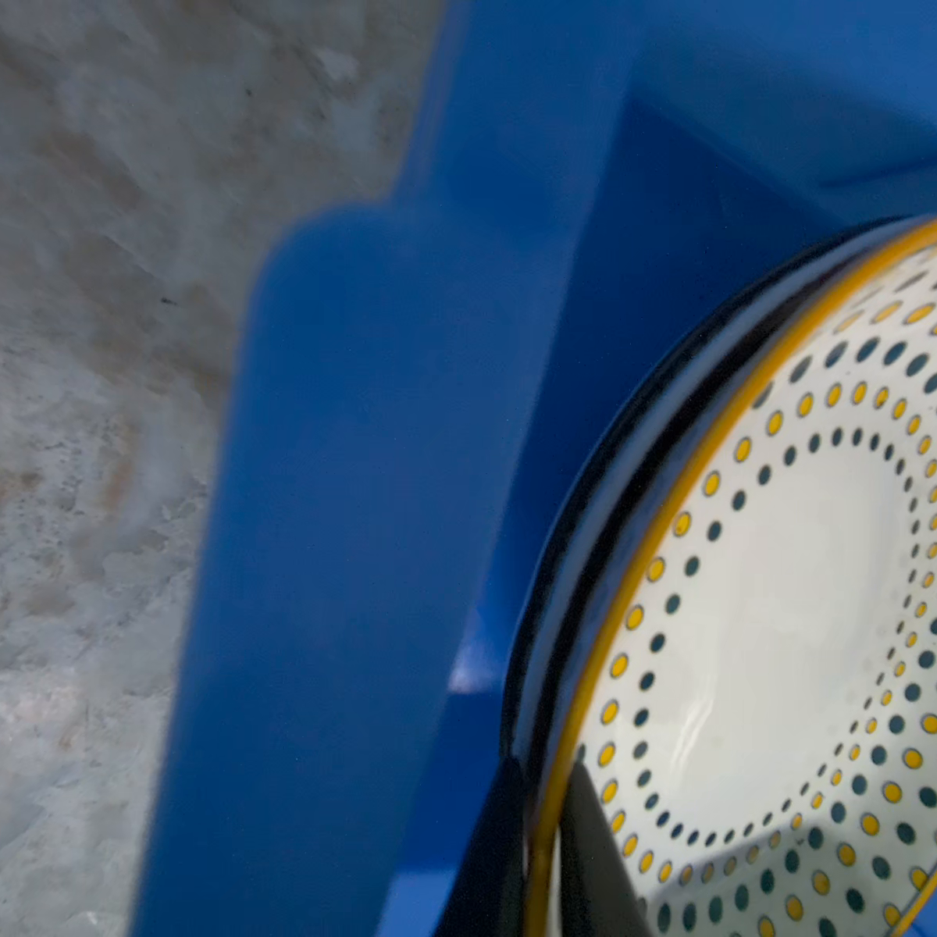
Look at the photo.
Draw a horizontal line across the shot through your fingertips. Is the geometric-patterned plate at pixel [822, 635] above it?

Yes.

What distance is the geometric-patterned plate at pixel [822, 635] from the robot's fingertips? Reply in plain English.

About 0.113 meters straight-line.

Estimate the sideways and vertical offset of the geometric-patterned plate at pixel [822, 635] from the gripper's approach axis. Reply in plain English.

Shift 0.090 meters right and 0.025 meters down.

